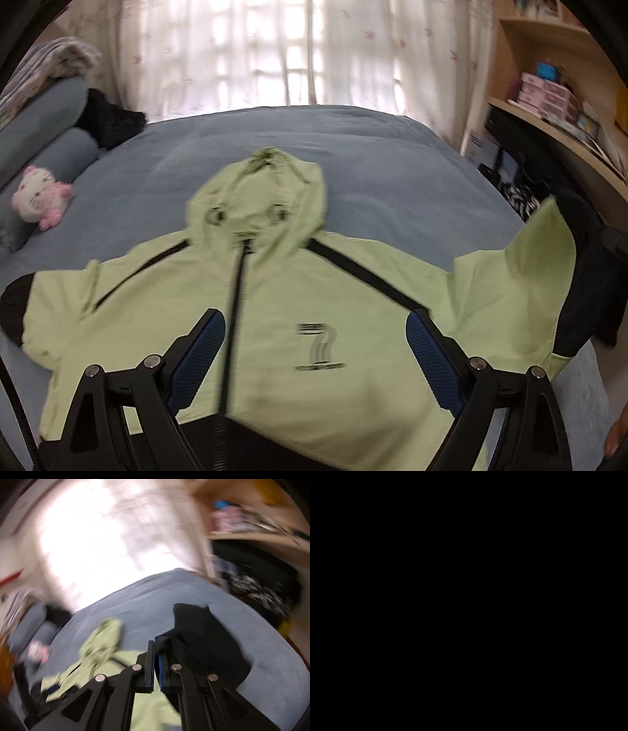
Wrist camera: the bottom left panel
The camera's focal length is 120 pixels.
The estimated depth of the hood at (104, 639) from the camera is 50.3 centimetres.
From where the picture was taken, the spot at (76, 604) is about 125.2 centimetres away.
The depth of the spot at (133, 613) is 65.2 centimetres.
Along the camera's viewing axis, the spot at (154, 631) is 46.9 centimetres out.
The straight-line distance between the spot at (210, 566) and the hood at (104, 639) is 112.8 centimetres.
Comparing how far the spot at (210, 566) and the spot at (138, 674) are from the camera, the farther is the spot at (210, 566).
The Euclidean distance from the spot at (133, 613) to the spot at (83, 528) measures 111.0 centimetres.
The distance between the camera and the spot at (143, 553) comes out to 107.2 centimetres.
